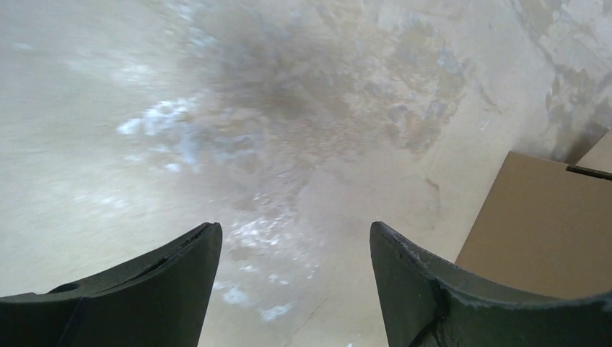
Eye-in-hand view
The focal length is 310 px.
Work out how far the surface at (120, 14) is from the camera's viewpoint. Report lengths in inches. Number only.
6.2

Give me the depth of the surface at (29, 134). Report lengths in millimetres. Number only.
161

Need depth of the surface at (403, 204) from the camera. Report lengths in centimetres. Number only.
24.9

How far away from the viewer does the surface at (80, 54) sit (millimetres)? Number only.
157

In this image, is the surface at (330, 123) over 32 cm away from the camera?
nope

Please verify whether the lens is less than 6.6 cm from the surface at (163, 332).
nope

